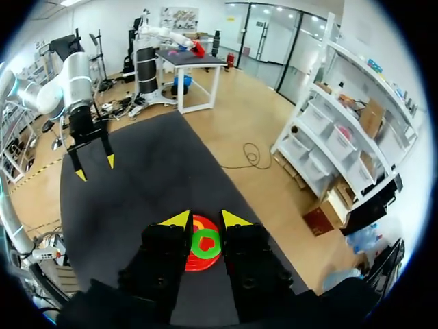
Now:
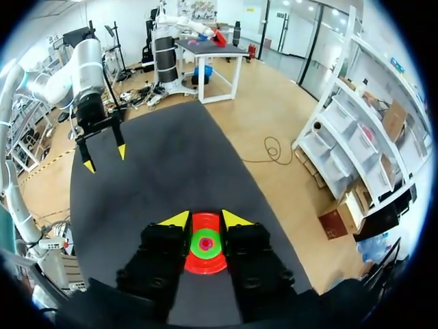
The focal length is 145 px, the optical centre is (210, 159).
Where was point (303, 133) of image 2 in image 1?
[281, 138]
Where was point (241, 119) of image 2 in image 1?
[219, 128]
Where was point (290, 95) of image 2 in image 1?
[268, 102]
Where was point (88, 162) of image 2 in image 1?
[80, 170]
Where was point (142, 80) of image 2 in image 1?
[123, 91]
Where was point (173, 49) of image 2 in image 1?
[153, 60]
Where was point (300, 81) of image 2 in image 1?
[277, 88]
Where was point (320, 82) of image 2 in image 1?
[298, 87]
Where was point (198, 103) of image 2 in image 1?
[177, 113]
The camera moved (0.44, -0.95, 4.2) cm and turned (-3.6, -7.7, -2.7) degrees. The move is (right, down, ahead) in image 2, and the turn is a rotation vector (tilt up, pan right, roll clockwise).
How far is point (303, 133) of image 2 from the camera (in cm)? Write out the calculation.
In image 1: (281, 138)
Lens distortion: too large to triangulate
Depth by eye: about 132.6 cm
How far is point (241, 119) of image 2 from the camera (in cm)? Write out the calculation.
In image 1: (219, 128)
Lens distortion: small
Without the rotation = (219, 128) rotated by (3.6, 7.7, 2.7) degrees = (241, 119)
Disparity in x = 241 - 241 = 0 px, too small to triangulate
Depth by eye: about 168.9 cm
